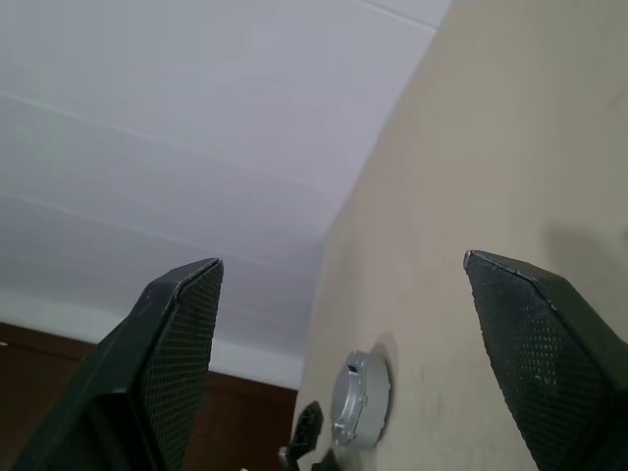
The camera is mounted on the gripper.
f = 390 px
Pixel column 403, row 374 sits 32 centimetres from the camera.
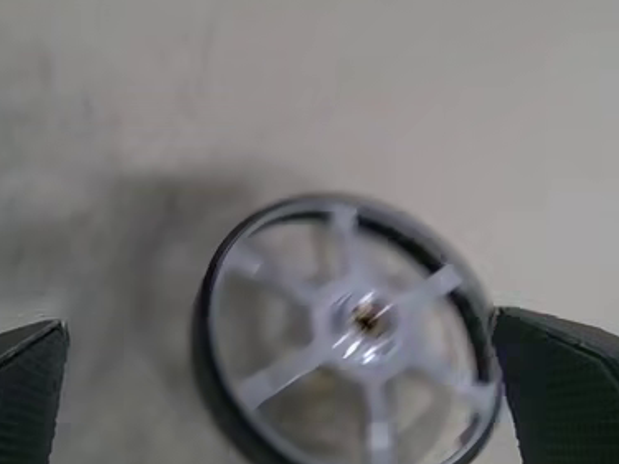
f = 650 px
Pixel column 65, row 134 sits 20 centimetres from the camera.
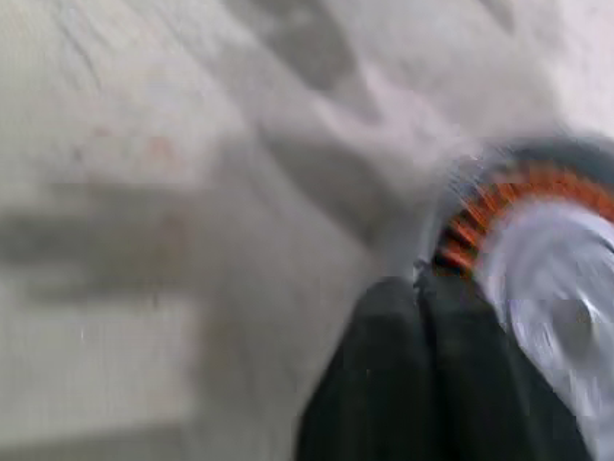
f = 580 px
Pixel column 383, row 144 sits 14 centimetres from the camera.
